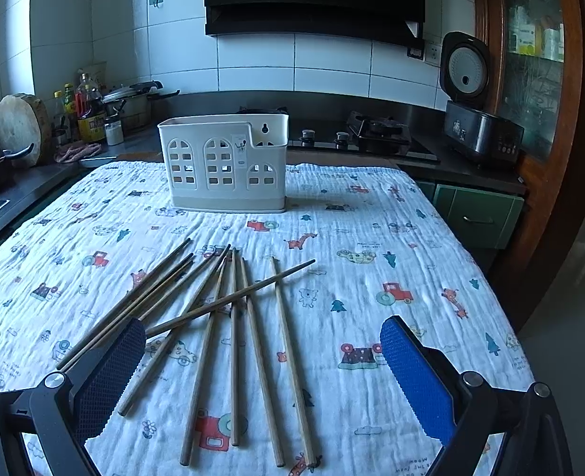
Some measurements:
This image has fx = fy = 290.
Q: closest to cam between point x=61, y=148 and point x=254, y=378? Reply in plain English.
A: Point x=254, y=378 is in front.
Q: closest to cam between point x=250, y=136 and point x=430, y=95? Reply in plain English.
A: Point x=250, y=136 is in front.
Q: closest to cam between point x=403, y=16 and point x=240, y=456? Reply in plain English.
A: Point x=240, y=456 is in front.
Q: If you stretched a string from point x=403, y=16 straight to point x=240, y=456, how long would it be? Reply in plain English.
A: Straight line: 1341 mm.
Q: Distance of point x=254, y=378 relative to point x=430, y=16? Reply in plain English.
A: About 1435 mm apart.
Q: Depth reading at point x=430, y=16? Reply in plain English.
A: That's 891 mm.
